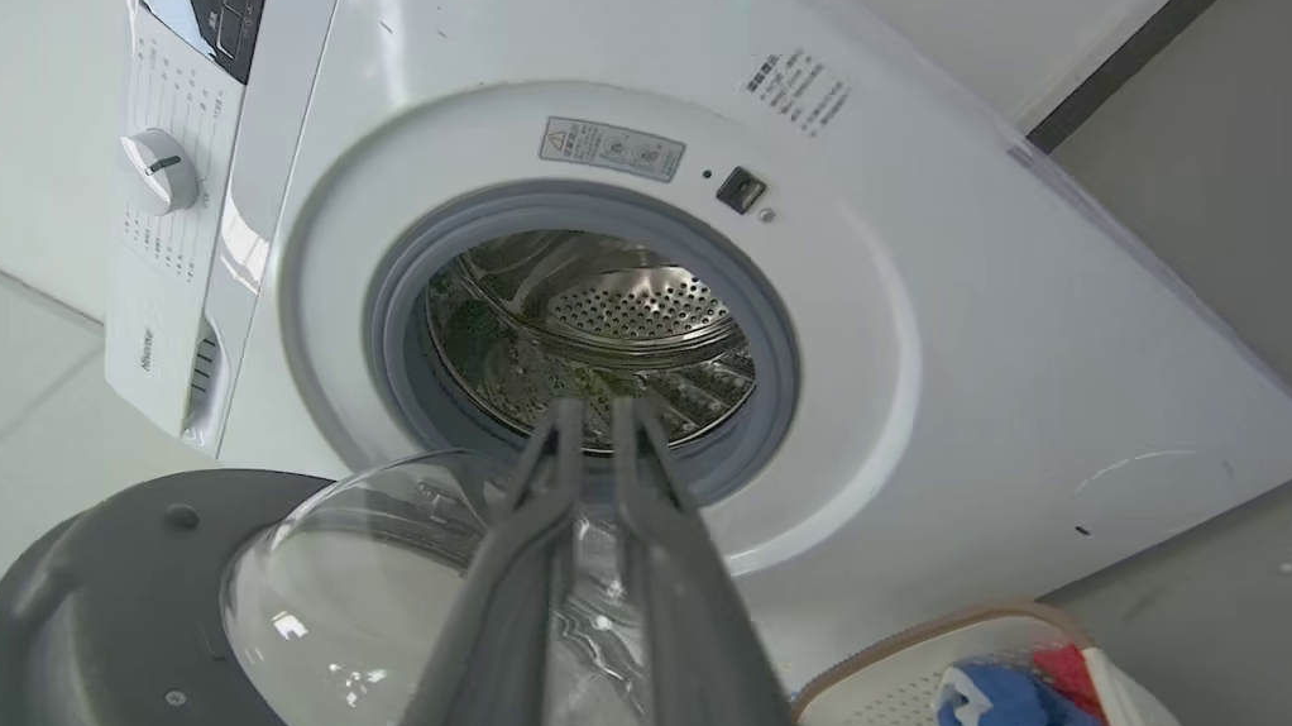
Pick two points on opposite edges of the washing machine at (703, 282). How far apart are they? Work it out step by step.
True size ≈ 83.0 cm
Edge pixels: (130, 57), (1252, 498)
Size in pixels = √((1252 - 130)² + (498 - 57)²) = 1206 px
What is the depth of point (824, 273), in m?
0.395
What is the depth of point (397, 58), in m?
0.335
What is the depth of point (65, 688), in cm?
22.3
